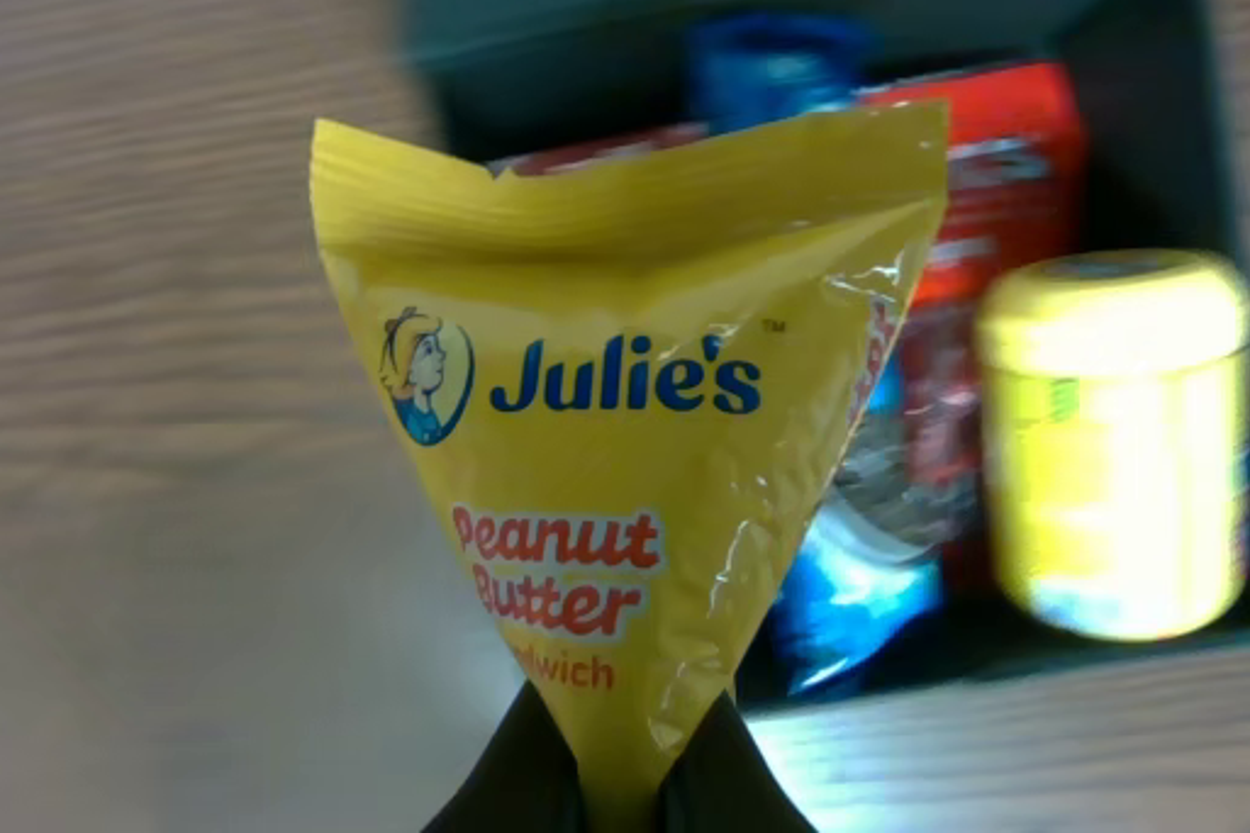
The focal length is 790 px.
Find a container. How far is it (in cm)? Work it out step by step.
Location: (1112, 334)
Opposite edges: (1114, 252), (1114, 639)
Apparent span = 639 - 252 = 387 px
Real span ~ 9.6 cm
Depth = focal length * real span / apparent span = 790 * 9.6 / 387 = 19.6 cm
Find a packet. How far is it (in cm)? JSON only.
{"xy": [625, 317], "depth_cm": 7.4}
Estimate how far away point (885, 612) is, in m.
0.204
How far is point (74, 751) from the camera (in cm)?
30.0
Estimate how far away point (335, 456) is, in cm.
28.7
